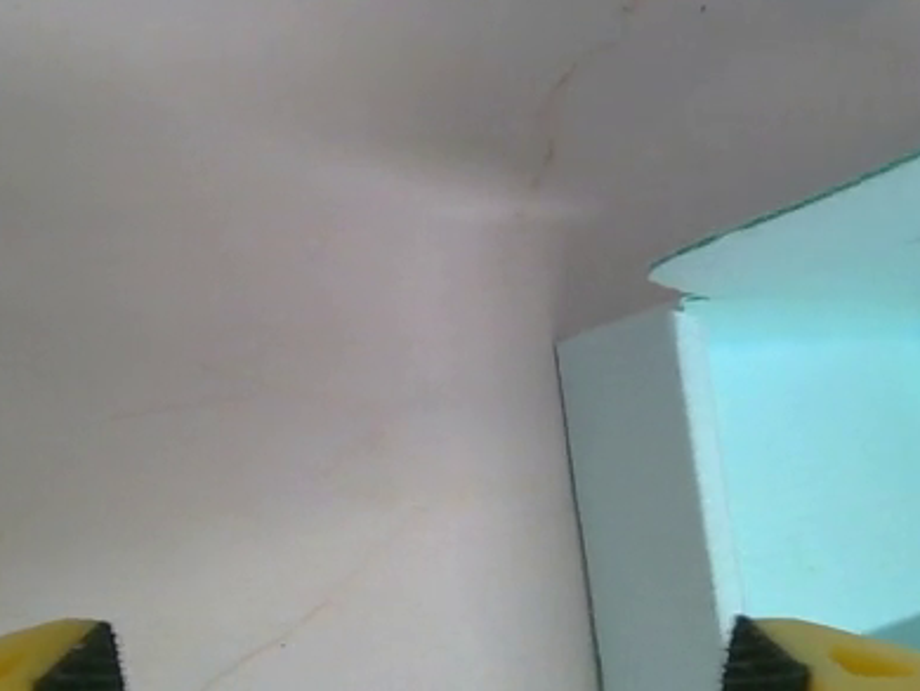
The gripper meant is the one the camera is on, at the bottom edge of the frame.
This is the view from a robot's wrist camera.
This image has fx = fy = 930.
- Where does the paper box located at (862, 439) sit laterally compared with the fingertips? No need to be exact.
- right: 124 millimetres
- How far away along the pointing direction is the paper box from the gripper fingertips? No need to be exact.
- 149 millimetres
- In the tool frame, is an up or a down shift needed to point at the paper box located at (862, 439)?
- down
